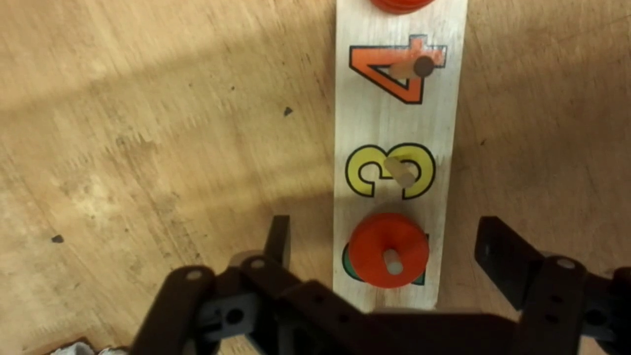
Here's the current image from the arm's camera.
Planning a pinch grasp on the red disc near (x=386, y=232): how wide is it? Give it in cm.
3.7 centimeters
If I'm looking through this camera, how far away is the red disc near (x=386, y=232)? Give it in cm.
16.6 centimeters
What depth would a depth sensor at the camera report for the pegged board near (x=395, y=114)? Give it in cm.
16.9 centimeters
